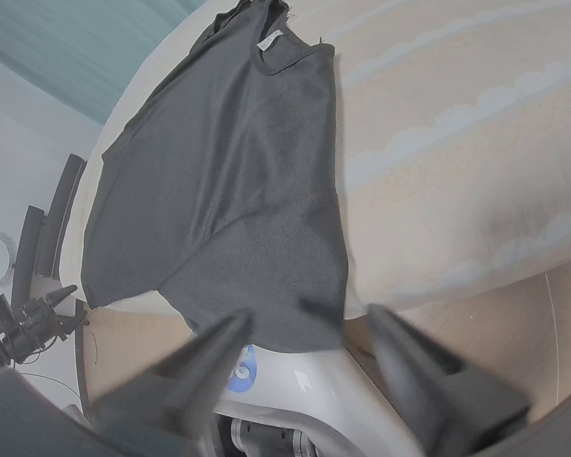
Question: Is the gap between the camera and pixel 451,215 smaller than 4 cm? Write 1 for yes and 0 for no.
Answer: 0

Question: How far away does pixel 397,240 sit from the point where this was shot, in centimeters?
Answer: 10.0 cm

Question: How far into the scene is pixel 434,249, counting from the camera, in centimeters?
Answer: 9.2 cm

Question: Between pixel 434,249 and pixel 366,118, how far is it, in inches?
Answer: 3.4 in

